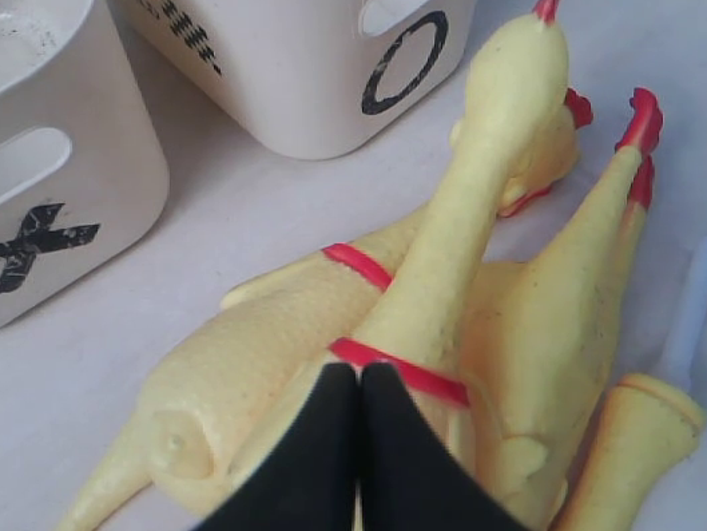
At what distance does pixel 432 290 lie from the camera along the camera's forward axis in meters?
0.221

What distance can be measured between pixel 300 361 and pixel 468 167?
10.1 centimetres

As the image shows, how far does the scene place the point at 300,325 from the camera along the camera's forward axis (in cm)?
27.3

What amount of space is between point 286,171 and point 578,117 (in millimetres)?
164

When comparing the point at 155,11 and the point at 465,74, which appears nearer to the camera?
the point at 155,11

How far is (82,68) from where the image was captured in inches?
9.83

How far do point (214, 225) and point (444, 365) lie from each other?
0.639 ft

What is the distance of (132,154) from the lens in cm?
31.0

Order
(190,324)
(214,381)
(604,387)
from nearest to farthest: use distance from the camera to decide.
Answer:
(214,381) → (604,387) → (190,324)

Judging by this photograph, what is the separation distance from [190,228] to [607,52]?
283mm

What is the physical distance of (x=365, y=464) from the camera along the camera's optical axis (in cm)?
9.5

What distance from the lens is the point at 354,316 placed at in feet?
0.929

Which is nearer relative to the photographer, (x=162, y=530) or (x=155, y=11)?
(x=162, y=530)

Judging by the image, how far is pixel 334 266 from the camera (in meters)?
0.297

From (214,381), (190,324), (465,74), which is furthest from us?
(465,74)

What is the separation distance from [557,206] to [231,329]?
20.0 cm

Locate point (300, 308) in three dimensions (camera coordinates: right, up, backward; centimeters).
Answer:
(-2.3, -1.8, -27.8)

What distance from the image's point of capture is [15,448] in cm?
31.6

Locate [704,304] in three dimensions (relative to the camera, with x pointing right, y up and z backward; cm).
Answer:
(17.5, -1.9, -33.3)

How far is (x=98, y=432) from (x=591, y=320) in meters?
0.229

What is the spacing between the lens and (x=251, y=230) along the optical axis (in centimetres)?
36.5

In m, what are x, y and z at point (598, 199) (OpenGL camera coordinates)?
(0.105, 0.028, -0.283)
